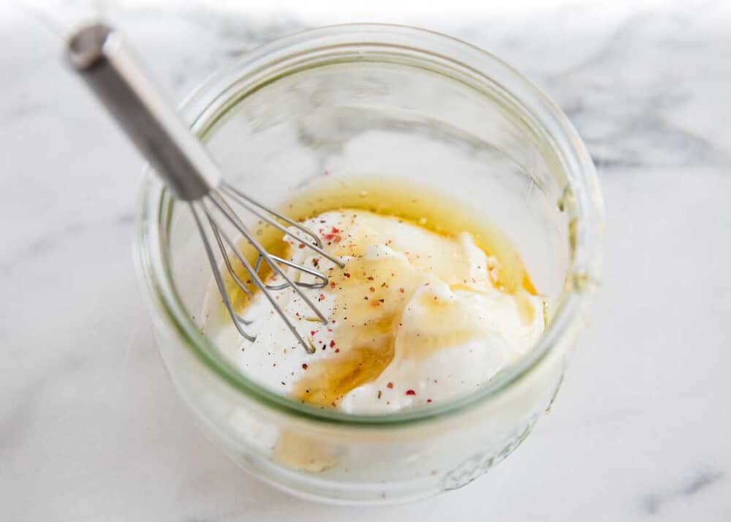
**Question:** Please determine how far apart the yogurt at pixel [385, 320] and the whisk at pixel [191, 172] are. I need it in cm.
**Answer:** approx. 8.1 centimetres

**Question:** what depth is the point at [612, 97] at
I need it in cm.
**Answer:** approx. 40.1 centimetres

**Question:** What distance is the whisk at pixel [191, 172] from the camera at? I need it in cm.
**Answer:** approx. 26.2 centimetres

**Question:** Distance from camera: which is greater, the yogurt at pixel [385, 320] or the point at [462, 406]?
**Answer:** the yogurt at pixel [385, 320]

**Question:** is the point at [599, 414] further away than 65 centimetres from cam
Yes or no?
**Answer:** no

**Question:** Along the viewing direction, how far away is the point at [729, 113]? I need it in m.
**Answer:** approx. 0.401 metres

